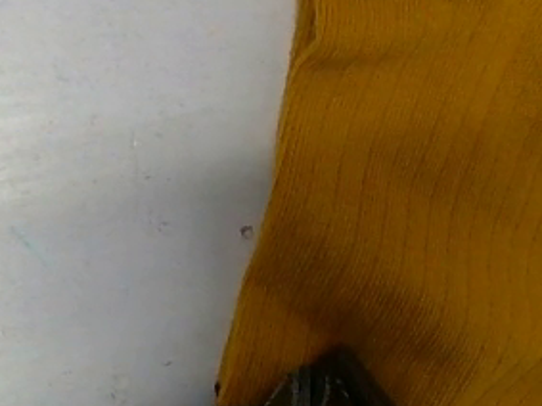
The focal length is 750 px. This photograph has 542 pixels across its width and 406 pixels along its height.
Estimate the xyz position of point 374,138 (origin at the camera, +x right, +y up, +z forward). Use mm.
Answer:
(21, 13, 155)

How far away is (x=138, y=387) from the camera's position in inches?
5.74

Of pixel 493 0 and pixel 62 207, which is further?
pixel 493 0

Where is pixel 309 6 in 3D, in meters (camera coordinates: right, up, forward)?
(0.008, 0.039, 0.155)

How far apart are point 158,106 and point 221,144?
0.045 feet

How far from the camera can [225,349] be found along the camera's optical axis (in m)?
0.15

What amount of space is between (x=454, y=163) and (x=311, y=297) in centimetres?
4.3

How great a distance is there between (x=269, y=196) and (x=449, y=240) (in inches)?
1.56

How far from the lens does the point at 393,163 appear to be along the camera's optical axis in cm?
15.6

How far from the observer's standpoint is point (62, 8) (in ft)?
0.47

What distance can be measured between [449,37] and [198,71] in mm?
53

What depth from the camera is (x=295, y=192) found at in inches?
5.89

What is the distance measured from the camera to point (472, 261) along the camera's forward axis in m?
0.16

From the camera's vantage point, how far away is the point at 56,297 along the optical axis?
14.2 centimetres

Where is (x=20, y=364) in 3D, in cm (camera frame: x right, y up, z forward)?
(-4.6, -3.0, 14.0)

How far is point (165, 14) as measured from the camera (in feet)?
0.49

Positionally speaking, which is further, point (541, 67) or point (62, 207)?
point (541, 67)

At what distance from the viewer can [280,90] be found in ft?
0.51

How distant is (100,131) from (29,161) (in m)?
0.01

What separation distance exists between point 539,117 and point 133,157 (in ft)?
0.29
